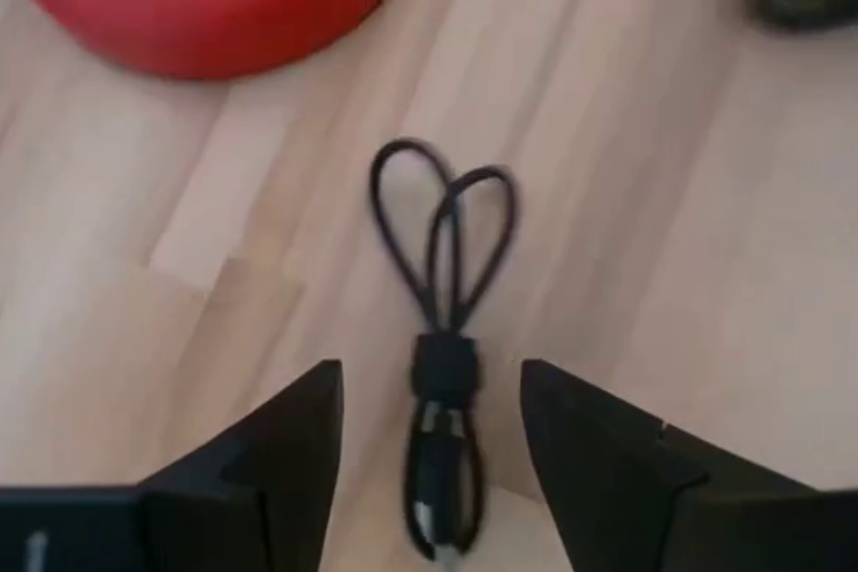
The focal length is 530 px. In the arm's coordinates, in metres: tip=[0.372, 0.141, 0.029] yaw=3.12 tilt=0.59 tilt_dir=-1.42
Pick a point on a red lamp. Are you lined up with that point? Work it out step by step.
Red lamp: at (196, 39)
Where the gripper would land: (440, 393)
Offset right in the picture ≈ -0.070 m
Offset up in the picture ≈ 0.106 m
Picture right, in the arm's axes = (cos(yaw), sin(yaw)) = (cos(3.12), sin(3.12)) = (-1.000, 0.022)
Picture up, in the arm's axes = (-sin(yaw), cos(yaw)) = (-0.022, -1.000)
Move = offset right · picture right + offset up · picture up = -0.070 · (-1.000, 0.022) + 0.106 · (-0.022, -1.000) = (0.068, -0.108) m
Target = tip + move = (0.372, 0.141) + (0.068, -0.108) = (0.440, 0.033) m
Distance to move = √(0.068² + (-0.108)²) = 0.128 m
Lined up (within 0.02 m)? 0.128 ≥ 0.02, so no
